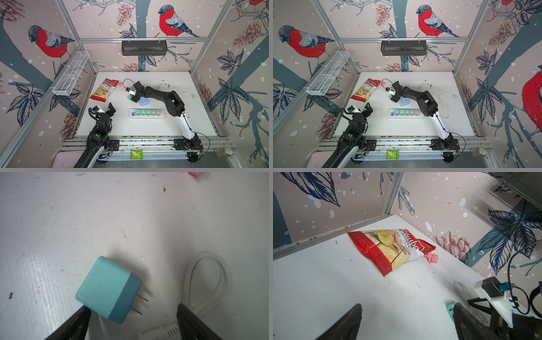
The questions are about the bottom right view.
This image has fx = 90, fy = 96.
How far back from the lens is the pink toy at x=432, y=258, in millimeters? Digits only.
405

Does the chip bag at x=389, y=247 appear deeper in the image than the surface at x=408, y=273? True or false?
False.

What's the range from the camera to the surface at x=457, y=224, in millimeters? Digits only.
535

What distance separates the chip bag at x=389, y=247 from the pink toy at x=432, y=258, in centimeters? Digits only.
21.5

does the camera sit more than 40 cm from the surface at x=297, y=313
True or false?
False.

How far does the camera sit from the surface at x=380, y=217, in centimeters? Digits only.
57.2

